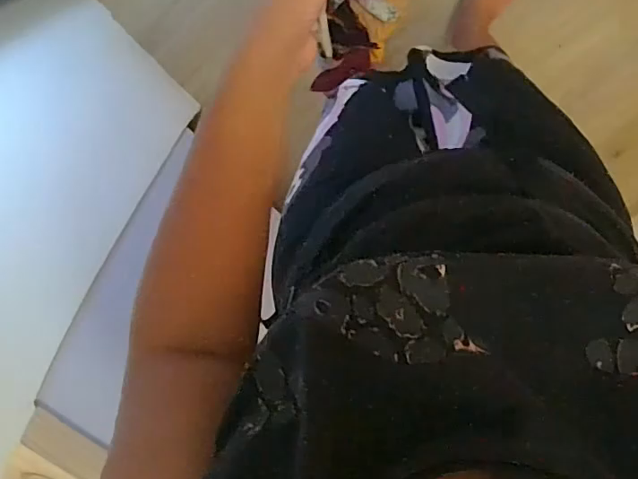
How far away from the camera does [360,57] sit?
0.354 metres

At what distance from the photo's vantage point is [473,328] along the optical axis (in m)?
0.191

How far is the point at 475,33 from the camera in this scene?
102.7 cm

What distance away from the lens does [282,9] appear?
31.0 centimetres
